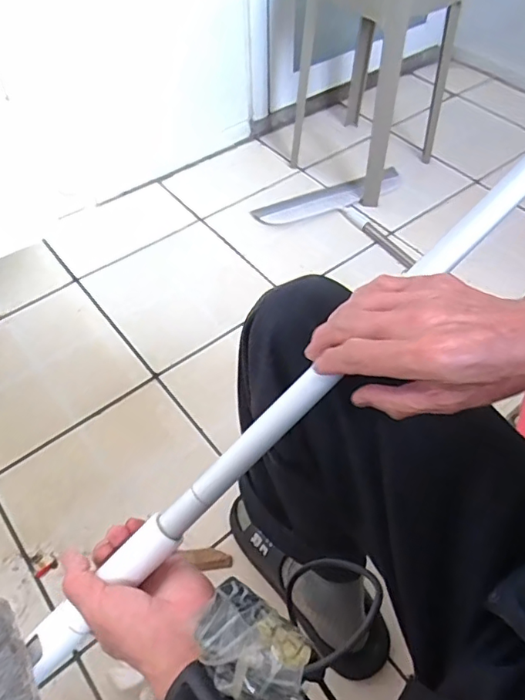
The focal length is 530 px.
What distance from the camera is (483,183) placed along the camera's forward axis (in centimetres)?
122.9

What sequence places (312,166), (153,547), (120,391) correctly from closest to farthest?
(153,547) < (120,391) < (312,166)

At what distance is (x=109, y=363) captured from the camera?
3.117 feet

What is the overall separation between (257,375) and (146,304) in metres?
0.639

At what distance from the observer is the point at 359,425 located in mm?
426

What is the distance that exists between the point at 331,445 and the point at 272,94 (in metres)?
1.080

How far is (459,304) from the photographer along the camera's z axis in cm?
33.1

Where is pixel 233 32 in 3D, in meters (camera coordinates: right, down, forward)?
(-0.064, -0.693, 1.149)

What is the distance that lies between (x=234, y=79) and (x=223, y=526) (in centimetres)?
99.6

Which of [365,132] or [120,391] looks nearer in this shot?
[120,391]

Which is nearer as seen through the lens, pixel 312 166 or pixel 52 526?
pixel 52 526

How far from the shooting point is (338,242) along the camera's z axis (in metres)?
1.124

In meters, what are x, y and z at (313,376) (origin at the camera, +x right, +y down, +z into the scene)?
(0.037, 0.019, 0.379)

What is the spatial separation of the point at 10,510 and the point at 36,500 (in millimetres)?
38

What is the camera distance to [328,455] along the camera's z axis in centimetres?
44.4

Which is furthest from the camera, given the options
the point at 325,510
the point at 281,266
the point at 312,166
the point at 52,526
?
the point at 312,166

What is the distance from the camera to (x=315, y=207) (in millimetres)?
1174

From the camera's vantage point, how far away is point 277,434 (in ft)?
1.295

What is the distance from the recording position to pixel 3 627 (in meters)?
0.423

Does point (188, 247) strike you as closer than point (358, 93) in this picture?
Yes

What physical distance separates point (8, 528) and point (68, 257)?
548 millimetres

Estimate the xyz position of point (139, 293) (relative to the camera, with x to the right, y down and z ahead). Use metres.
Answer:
(-0.240, -0.112, 1.048)

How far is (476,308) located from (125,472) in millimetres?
646
